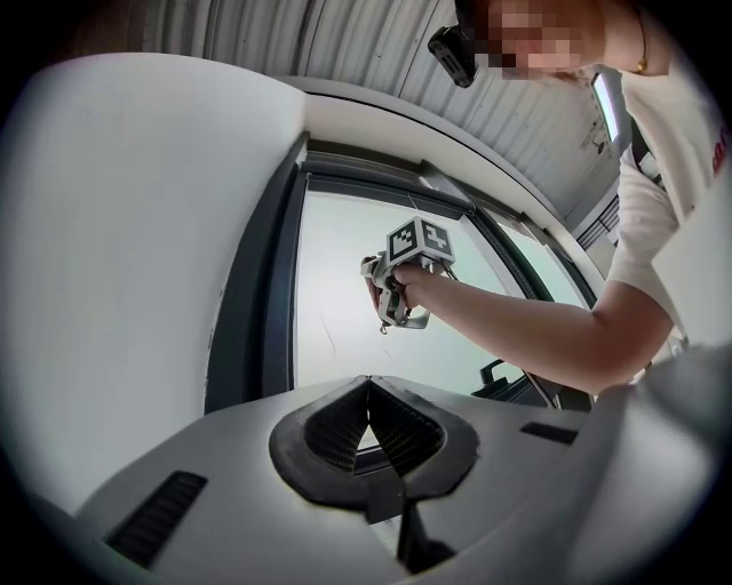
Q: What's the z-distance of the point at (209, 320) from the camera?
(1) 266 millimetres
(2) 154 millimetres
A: 2
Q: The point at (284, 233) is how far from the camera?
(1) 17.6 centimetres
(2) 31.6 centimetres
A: 2
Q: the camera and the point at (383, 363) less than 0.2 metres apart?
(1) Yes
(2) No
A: 2
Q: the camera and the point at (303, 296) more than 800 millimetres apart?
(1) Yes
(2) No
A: 2
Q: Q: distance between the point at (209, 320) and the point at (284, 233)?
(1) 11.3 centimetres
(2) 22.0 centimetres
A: 2
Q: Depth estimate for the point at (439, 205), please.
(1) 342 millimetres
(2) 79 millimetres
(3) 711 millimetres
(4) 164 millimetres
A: 3
